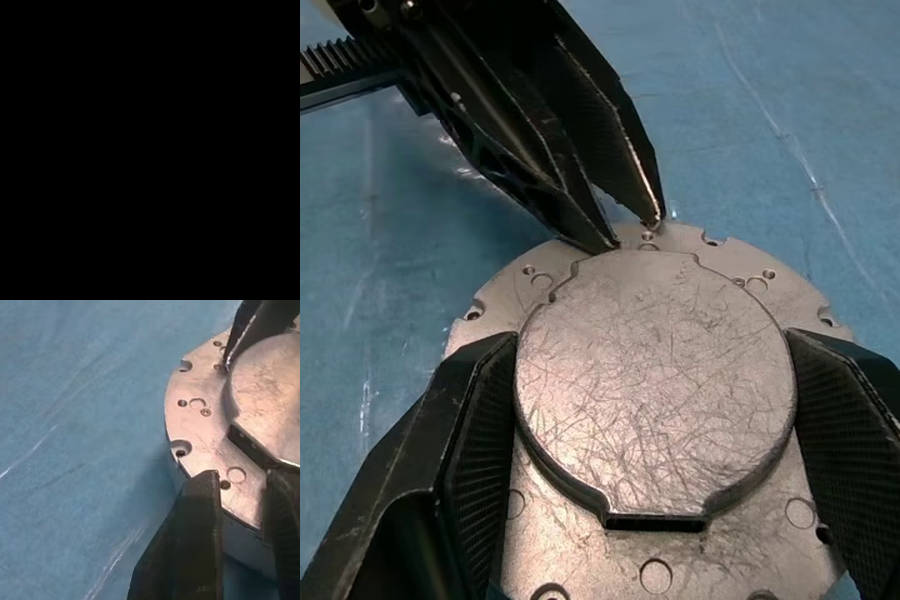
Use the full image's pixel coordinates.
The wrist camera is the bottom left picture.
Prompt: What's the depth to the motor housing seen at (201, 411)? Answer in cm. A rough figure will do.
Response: about 12 centimetres

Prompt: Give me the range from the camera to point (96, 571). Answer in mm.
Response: about 130 millimetres

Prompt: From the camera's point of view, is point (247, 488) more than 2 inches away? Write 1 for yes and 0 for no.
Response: 1

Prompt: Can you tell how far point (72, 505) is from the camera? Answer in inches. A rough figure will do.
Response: about 6 inches

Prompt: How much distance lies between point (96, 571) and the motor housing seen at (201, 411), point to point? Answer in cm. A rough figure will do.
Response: about 6 centimetres

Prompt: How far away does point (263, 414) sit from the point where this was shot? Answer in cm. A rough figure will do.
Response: about 11 centimetres

